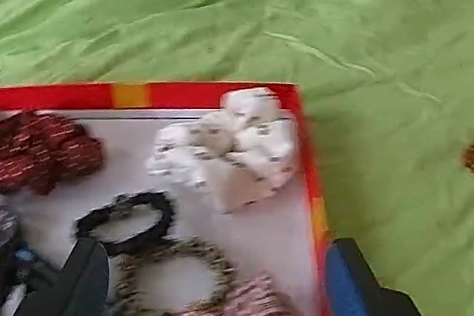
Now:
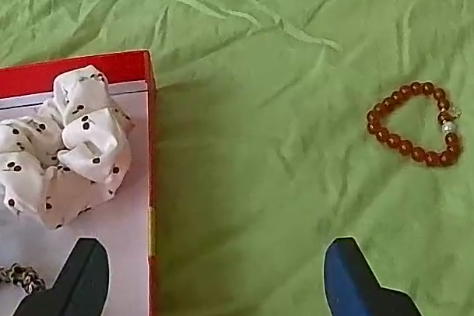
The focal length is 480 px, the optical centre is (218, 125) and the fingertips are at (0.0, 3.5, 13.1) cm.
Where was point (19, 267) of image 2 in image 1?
[196, 241]
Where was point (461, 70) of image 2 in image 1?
out of view
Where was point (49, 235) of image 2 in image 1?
[216, 219]
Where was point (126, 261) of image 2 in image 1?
[294, 242]
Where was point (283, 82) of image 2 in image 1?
[399, 122]
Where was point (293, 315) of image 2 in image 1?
[422, 288]
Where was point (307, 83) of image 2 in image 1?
[417, 125]
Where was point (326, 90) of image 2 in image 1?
[432, 131]
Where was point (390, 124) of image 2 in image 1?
out of view
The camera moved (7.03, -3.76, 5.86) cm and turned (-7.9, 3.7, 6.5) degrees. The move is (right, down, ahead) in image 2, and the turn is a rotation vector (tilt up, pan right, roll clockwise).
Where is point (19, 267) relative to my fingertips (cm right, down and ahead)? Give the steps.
In image 1: (196, 241)
Lens distortion: too large to triangulate
Depth ~ 20.5 cm
Right of the camera ~ -9.4 cm
Down from the camera ~ 6.7 cm
Offset = (right, down, depth) - fingertips = (-9.4, 6.7, 20.5) - (0.0, 3.5, 13.1) = (-9.4, 3.2, 7.4) cm
Would closing now pinch that exact spot? no
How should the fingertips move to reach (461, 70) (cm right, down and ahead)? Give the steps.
In image 1: out of view, so can't triangulate
Depth ~ 27.4 cm
Right of the camera ~ 15.3 cm
Down from the camera ~ -3.5 cm
Offset = (right, down, depth) - fingertips = (15.3, -3.5, 27.4) - (0.0, 3.5, 13.1) = (15.3, -7.0, 14.3) cm
Would closing now pinch that exact spot? no
